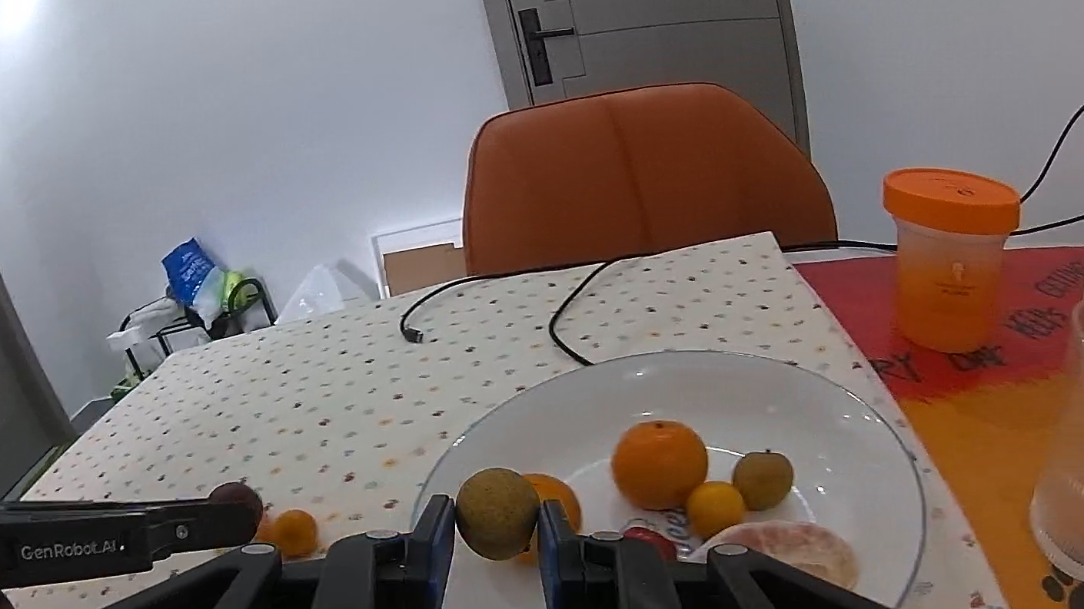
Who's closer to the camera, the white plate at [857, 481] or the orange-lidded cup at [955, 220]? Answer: The white plate is nearer the lens.
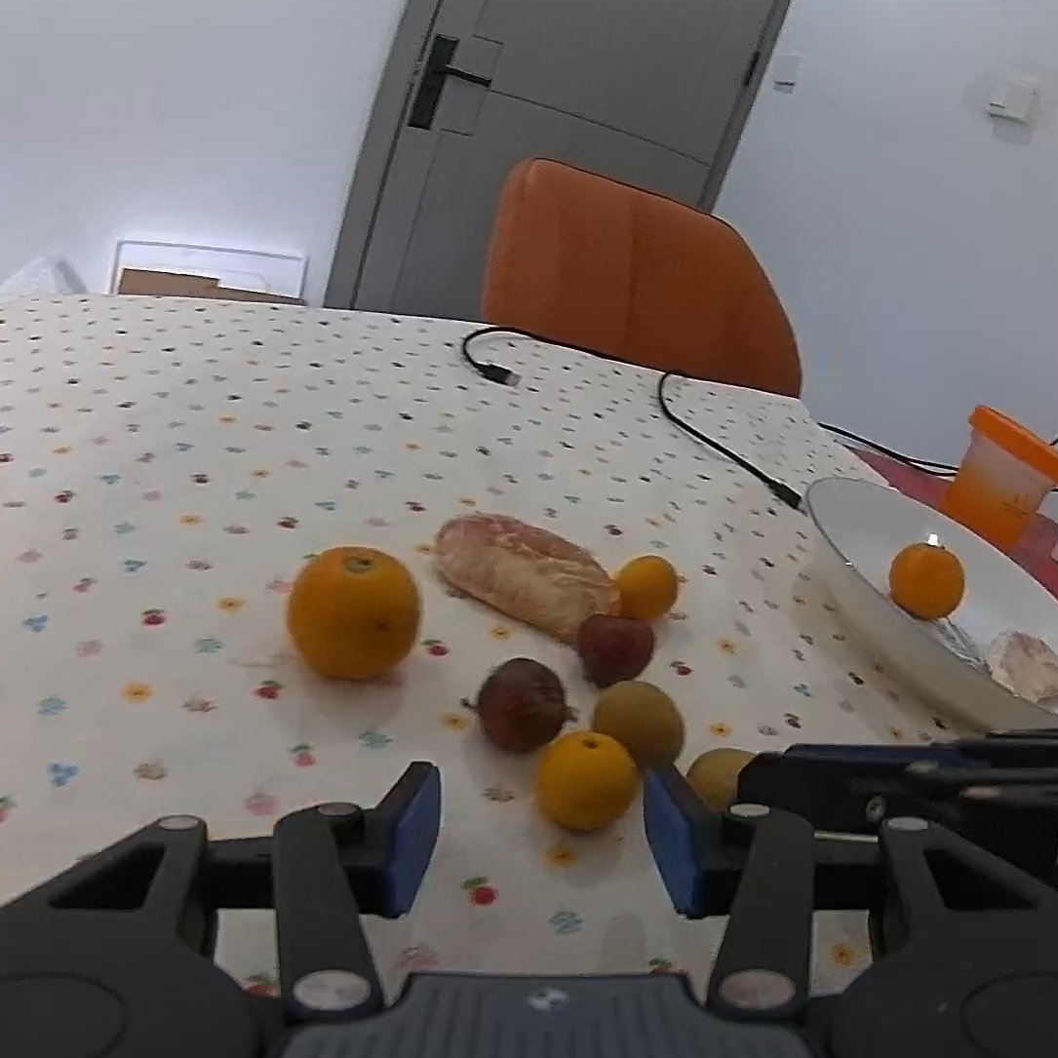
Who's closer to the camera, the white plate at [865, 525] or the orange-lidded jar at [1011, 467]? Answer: The white plate is nearer the lens.
